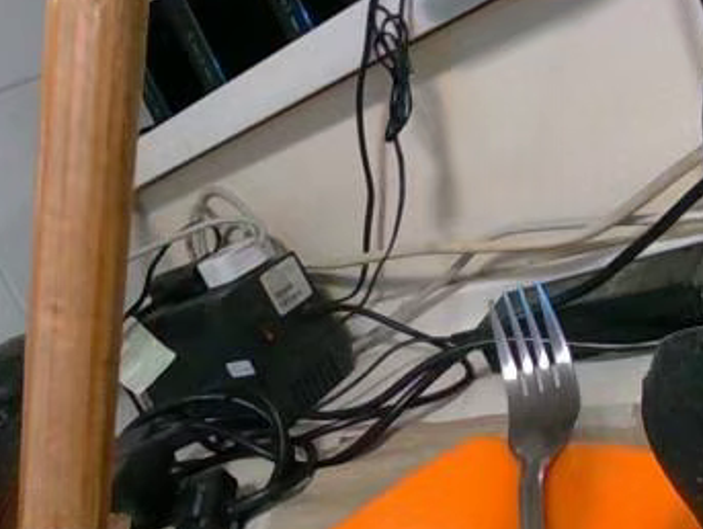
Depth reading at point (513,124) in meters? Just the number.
0.516
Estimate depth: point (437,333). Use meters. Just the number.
0.580
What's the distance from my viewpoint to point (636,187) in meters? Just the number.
0.486
